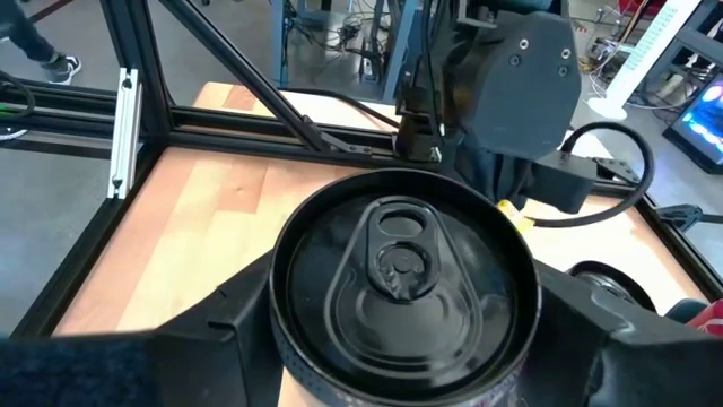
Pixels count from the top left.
depth of point 357,343 - 7.6 centimetres
real distance the dark can seen at 403,271 to point 674,317 - 39.7 centimetres
depth to point 652,133 - 275.2 centimetres
point 140,326/point 494,348 closer to camera - point 494,348
camera proximity point 651,292 vs the dark can seen at 403,271 - the dark can seen at 403,271
far object point 129,147 vs point 674,317 - point 129,147
measured distance point 129,147 to point 140,326 - 22.3 centimetres
